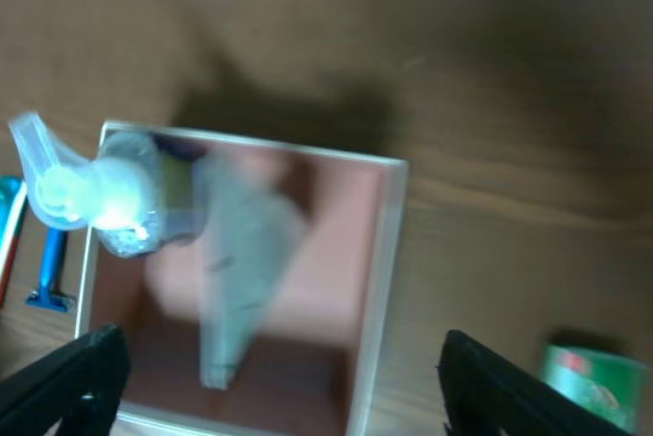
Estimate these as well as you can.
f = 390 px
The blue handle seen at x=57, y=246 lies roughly 0.32 m from the fingertips.
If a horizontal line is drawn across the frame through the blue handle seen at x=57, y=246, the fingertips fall below it.
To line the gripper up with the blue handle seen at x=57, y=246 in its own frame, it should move 0.20 m left and 0.10 m down.
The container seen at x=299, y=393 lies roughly 0.27 m from the fingertips.
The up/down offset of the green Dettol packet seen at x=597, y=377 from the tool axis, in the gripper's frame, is 0.15 m down.
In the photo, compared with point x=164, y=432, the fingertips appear higher.
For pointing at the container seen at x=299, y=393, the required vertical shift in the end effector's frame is down.
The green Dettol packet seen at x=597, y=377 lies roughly 0.31 m from the fingertips.
